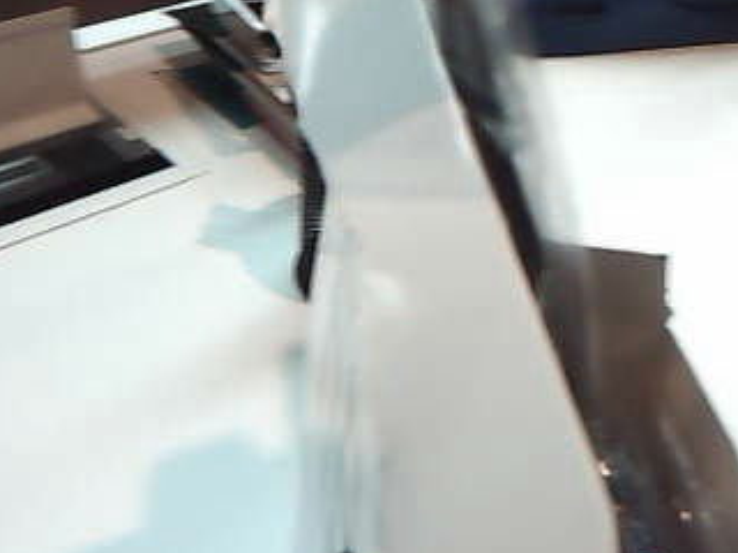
which nearer the spot at (167, 132) vs the spot at (294, 321): The spot at (294, 321).
the spot at (160, 425) to the spot at (723, 282) straight line: 11 in.
nearer to lens (the spot at (155, 339) / the spot at (321, 533)): The spot at (321, 533).
the spot at (723, 282) observed depth: 20 in.
the spot at (160, 425) depth estimate: 17 in.
the spot at (167, 132)–the spot at (19, 475) distance: 9 in.
